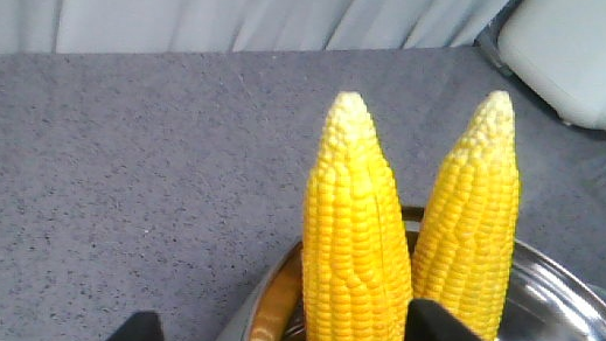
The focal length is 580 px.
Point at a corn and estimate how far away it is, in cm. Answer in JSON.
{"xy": [461, 261], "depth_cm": 27.3}
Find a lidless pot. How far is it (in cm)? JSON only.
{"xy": [559, 333], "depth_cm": 31.8}
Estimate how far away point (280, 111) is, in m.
0.564
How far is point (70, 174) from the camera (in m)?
0.418
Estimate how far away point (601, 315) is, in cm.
30.8
